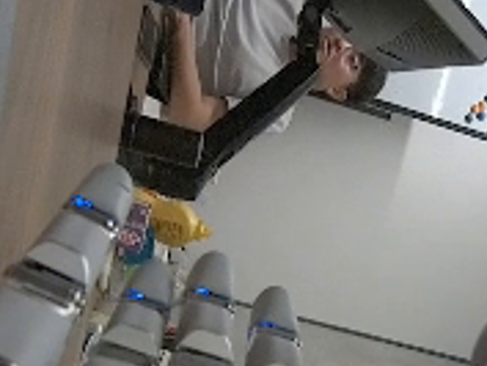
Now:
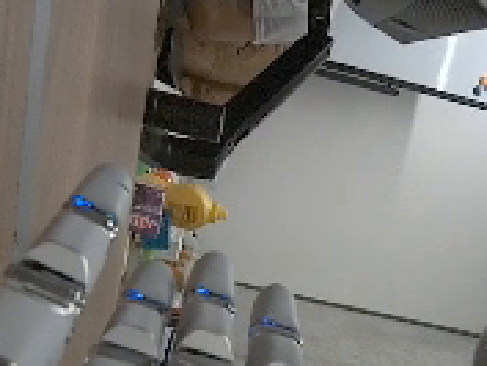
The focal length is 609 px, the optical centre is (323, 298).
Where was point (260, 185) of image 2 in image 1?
[245, 207]
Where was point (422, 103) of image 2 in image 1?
[415, 128]
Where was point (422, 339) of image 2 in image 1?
[408, 363]
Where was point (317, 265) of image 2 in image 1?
[305, 284]
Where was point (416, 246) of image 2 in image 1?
[405, 269]
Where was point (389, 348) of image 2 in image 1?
out of view
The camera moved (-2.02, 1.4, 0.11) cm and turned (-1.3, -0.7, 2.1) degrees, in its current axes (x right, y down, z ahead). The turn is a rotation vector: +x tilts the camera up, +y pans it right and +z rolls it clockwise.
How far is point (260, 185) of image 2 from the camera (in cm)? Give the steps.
Match in image 1: (245, 207)
Lens distortion: small, but non-square pixels can throw off triangulation
Depth by eye ≈ 222.5 cm
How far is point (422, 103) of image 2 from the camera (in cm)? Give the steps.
Match in image 1: (415, 128)
Lens distortion: small, but non-square pixels can throw off triangulation
Depth by eye ≈ 219.9 cm
